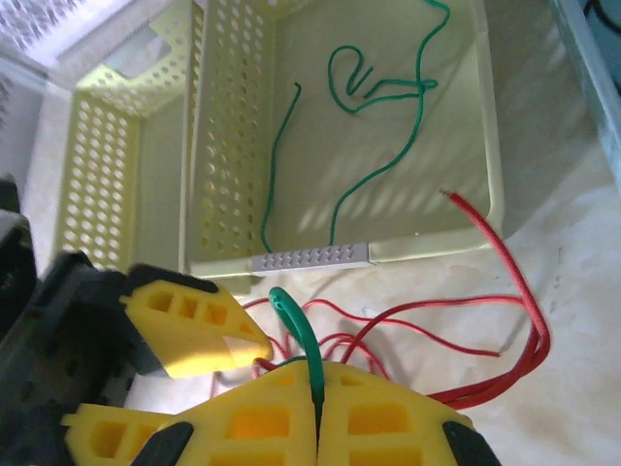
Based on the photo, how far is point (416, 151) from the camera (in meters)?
0.279

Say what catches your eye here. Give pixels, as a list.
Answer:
- green cable [299, 331]

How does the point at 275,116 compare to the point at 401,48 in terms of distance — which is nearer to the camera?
the point at 401,48

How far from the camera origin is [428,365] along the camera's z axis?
247 millimetres

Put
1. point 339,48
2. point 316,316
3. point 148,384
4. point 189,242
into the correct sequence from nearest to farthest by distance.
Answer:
1. point 189,242
2. point 316,316
3. point 339,48
4. point 148,384

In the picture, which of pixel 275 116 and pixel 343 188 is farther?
pixel 275 116

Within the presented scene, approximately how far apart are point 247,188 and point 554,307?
0.793ft

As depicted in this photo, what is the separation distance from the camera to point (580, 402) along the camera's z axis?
20.1 centimetres

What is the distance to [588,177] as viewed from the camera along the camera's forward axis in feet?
0.720

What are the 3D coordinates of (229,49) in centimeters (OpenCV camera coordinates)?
(-7.2, -16.7, 33.8)

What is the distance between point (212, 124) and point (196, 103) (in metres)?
0.020

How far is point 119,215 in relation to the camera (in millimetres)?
445

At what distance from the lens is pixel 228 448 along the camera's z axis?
5.8cm

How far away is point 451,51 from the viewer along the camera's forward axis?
0.279 metres

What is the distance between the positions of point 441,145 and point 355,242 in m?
0.093

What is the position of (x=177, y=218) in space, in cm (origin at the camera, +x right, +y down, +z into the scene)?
(-14.6, -2.0, 41.7)

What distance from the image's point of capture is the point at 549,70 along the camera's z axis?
242 mm

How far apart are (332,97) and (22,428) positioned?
300 millimetres
